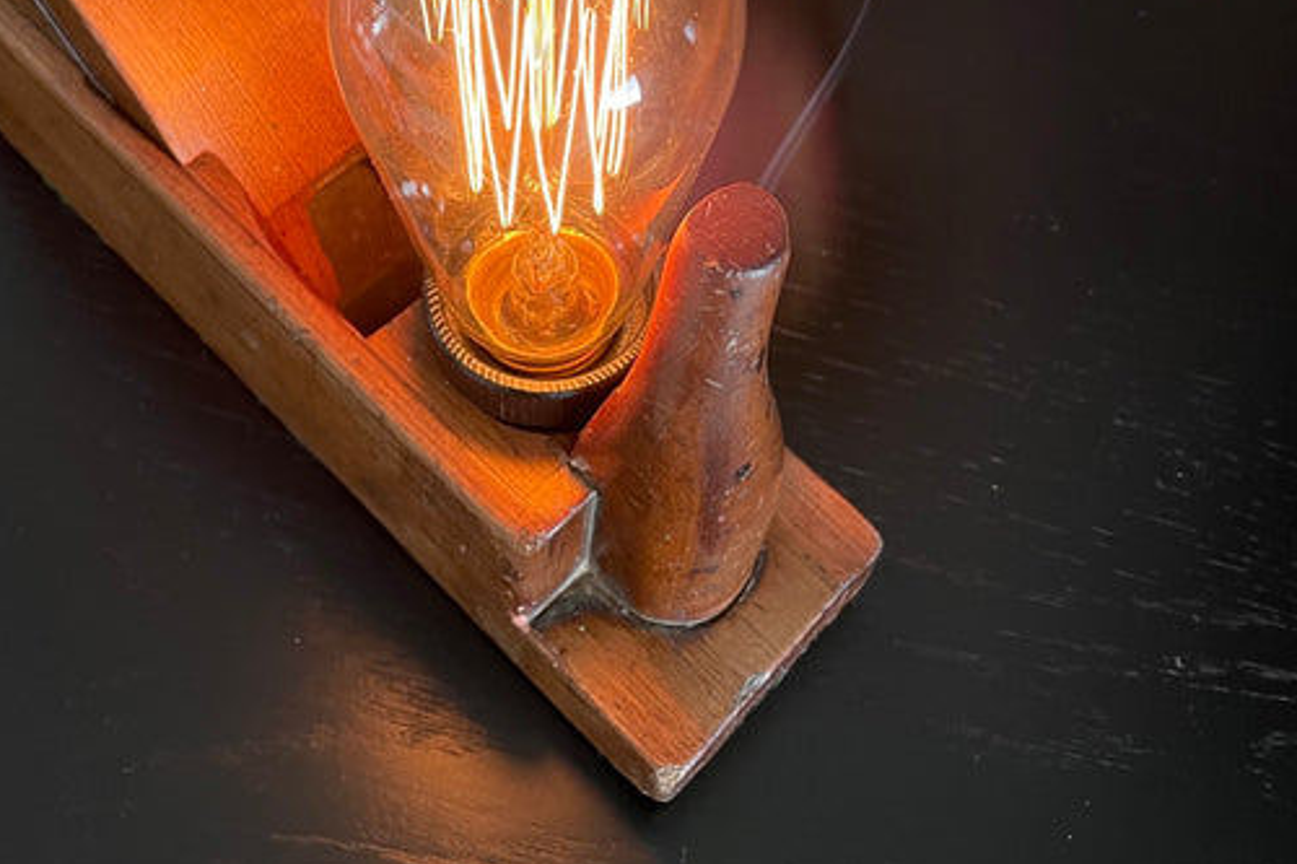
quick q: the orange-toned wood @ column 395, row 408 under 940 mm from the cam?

yep

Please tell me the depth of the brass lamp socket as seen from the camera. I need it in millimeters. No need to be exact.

Somewhere near 488 mm.

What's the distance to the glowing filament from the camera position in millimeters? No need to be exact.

I'd say 491 mm.

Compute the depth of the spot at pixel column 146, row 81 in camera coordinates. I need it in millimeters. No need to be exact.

I'd say 510 mm.

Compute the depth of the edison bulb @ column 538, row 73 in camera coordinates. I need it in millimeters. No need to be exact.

Maybe 496 mm.

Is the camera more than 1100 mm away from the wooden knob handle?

nope

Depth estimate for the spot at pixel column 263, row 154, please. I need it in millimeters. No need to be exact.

The camera is 523 mm from the spot at pixel column 263, row 154.

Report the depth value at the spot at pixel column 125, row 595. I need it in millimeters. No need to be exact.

Roughly 512 mm.

